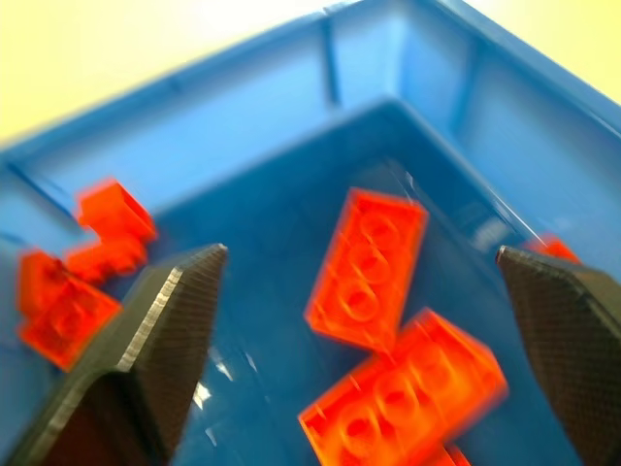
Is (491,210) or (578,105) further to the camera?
(491,210)

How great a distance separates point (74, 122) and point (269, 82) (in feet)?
0.28

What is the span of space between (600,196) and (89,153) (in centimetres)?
20.3

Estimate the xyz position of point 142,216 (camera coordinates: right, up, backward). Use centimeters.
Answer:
(-8.1, 0.8, -18.9)

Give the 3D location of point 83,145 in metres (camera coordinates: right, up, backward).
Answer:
(-0.096, 0.038, -0.163)

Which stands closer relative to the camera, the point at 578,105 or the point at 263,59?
the point at 578,105

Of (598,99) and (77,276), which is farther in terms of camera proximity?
(77,276)

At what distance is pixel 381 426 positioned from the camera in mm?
123

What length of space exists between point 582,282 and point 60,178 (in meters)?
0.19

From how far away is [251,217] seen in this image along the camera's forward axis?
0.649 feet

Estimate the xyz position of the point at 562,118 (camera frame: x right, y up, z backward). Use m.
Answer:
(0.089, 0.040, -0.132)

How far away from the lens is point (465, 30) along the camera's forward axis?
6.04 inches

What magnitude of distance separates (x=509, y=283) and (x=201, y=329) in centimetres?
7.5

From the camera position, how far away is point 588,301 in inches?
2.62

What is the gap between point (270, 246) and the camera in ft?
0.62

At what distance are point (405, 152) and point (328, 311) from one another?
0.10 metres

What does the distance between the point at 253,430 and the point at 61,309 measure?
0.329ft

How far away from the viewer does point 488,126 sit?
0.546ft

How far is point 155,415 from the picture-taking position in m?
0.06

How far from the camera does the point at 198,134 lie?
7.22 inches

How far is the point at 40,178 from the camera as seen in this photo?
164mm
